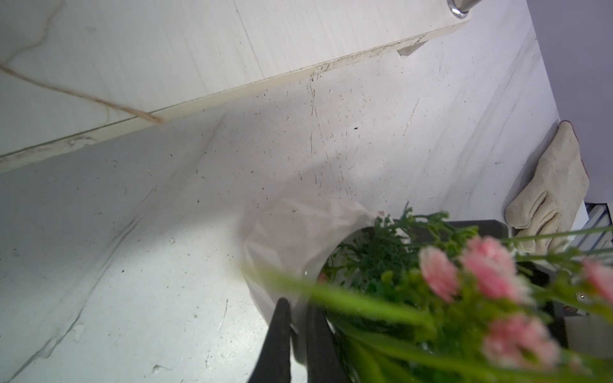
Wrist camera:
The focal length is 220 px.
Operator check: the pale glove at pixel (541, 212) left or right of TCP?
Right.

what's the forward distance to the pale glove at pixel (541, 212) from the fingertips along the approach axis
0.209 m.

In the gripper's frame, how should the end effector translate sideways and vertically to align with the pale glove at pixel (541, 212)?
Right 0.359 m, down 0.086 m.

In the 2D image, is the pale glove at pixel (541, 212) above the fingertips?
Yes.

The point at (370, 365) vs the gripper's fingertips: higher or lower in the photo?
Lower.

